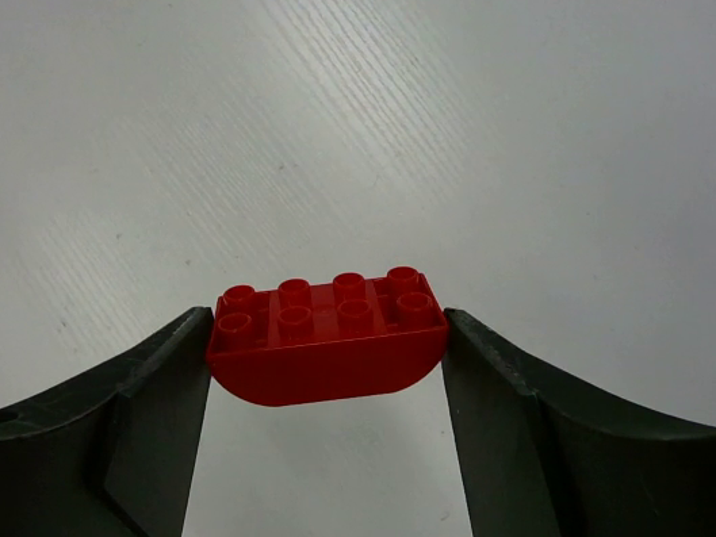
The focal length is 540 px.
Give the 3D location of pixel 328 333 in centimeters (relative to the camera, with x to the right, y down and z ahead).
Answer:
(-0.8, 1.7, 14.1)

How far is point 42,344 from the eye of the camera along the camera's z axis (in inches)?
10.66

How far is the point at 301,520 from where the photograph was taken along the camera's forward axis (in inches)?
10.82

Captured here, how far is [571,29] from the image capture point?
274 millimetres

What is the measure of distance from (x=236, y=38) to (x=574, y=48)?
175mm

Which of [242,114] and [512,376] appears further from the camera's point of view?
[242,114]

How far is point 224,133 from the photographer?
272mm

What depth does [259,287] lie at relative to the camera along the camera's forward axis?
0.896 ft

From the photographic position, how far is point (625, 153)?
27.5cm

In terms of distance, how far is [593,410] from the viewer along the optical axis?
3.11 inches

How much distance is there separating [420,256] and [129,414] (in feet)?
0.663

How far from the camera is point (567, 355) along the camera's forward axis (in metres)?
0.276

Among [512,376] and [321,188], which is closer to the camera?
[512,376]

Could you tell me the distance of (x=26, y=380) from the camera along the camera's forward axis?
0.271 meters

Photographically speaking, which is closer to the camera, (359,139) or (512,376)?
(512,376)

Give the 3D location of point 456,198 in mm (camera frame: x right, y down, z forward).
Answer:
(50, -36, 274)

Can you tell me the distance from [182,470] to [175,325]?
0.034m

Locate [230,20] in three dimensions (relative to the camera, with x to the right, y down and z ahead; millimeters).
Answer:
(-67, -130, 271)

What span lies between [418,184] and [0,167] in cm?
22.2

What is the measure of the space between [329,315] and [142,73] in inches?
7.82

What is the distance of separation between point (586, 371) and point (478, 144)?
0.127 m
